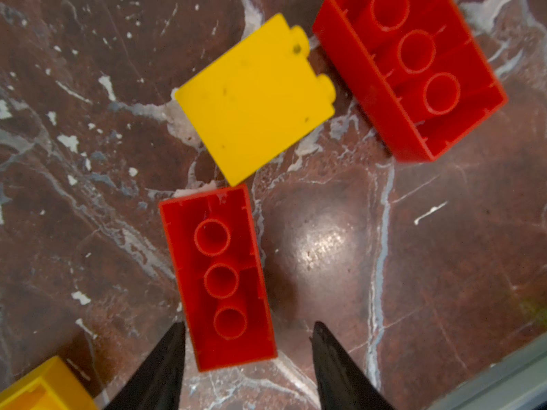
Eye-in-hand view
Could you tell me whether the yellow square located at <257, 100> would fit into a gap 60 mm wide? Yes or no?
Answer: yes
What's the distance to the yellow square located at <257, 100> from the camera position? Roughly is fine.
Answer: 70 mm
